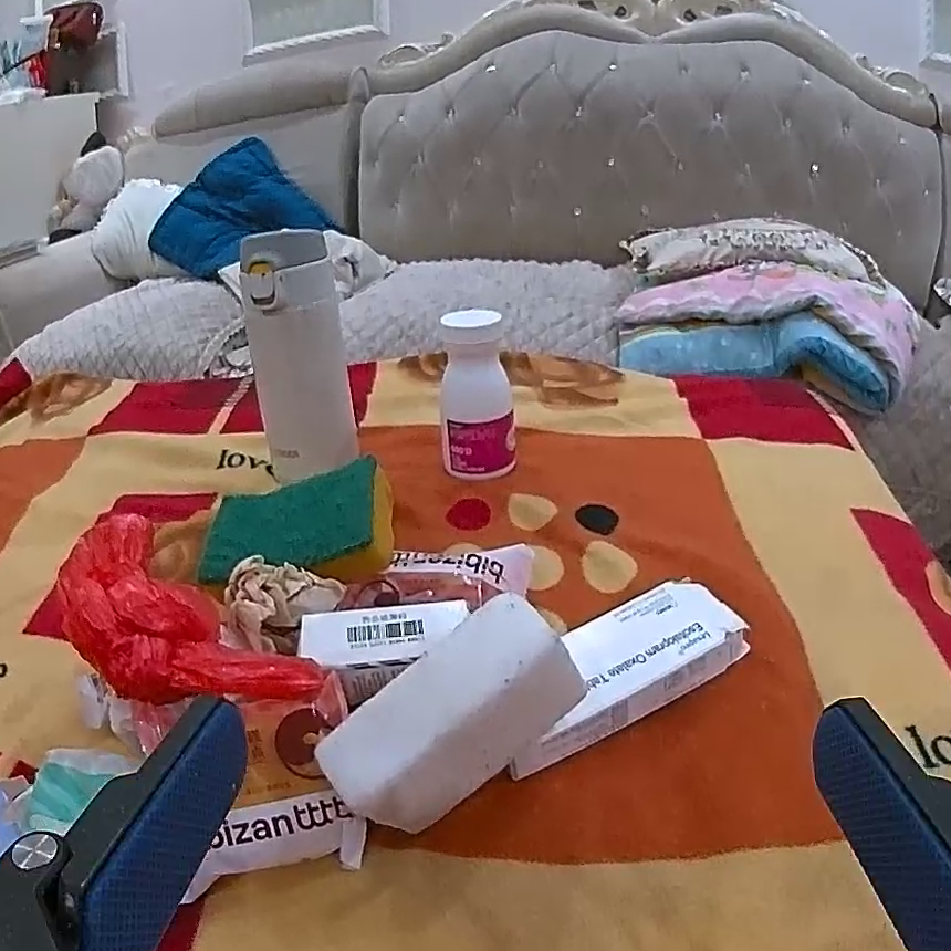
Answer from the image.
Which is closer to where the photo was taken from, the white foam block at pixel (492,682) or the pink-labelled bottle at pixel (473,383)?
the white foam block
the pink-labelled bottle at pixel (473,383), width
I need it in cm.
4.6 cm
